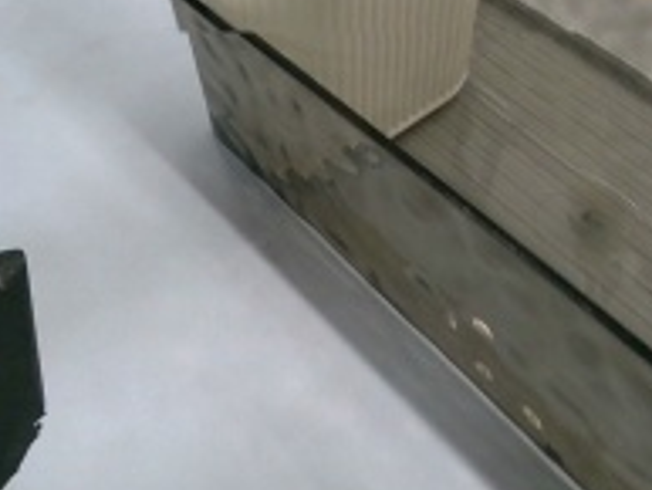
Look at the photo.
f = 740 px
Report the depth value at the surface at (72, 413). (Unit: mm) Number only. 225
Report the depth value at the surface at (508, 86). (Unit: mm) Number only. 292
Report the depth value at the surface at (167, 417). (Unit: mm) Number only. 224
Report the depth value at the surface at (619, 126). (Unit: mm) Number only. 279
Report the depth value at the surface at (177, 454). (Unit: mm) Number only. 218
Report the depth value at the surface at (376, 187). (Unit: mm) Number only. 195
